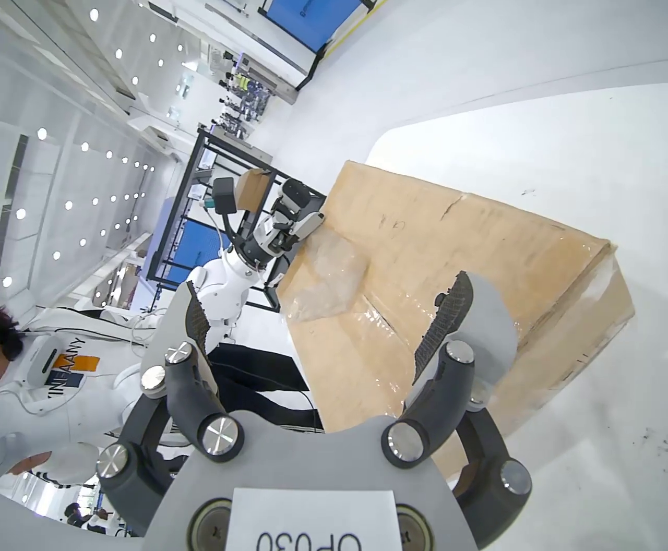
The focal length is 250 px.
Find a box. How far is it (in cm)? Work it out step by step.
Position in the image: (251, 186)
Edge pixels: (243, 209), (258, 168)
Size in pixels = √((258 − 243)² + (209 − 168)²) = 44 px
True size ≈ 21.1 cm
Distance from the camera = focal length × true size ÷ size in pixels = 250 × 21.1 ÷ 44 = 119.9 cm
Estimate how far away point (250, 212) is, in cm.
129.9
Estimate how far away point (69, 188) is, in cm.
356.7
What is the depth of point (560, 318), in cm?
13.2
